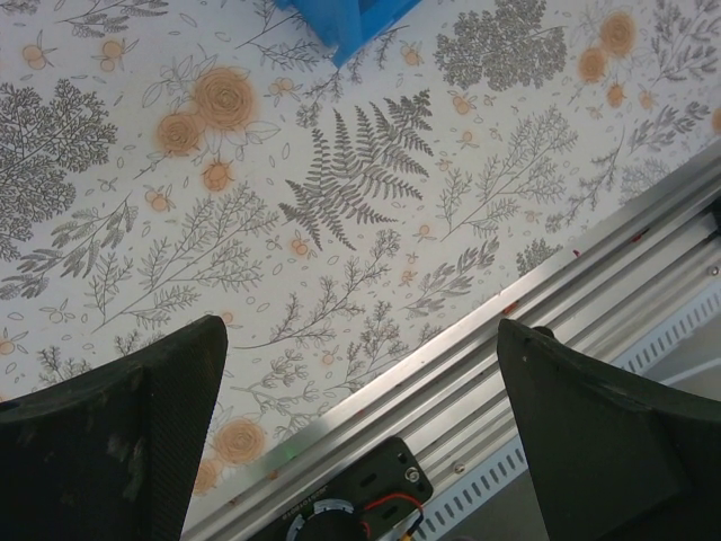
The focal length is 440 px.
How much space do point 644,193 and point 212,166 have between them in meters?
0.414

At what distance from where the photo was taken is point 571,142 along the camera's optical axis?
0.410m

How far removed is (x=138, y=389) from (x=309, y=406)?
29.6cm

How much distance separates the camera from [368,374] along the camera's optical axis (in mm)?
380

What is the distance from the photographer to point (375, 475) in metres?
0.383

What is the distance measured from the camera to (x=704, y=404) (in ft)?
0.266

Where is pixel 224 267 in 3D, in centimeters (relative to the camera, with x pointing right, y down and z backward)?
(-10.0, -0.3, -33.7)

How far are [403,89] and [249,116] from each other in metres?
0.127

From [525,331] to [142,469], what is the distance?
0.105 meters

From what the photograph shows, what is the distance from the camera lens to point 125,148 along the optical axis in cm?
30.9

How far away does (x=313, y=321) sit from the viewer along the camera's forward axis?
14.23 inches

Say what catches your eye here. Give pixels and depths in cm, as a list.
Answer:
- floral tabletop (339, 192): 35.5 cm

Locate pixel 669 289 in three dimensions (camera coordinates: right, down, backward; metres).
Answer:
(0.335, 0.019, -0.466)

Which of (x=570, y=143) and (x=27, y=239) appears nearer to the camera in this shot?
(x=27, y=239)

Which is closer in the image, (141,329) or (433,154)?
(141,329)

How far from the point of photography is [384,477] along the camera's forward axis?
0.385 m

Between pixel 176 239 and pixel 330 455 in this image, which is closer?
pixel 176 239

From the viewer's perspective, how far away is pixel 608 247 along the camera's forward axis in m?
0.437
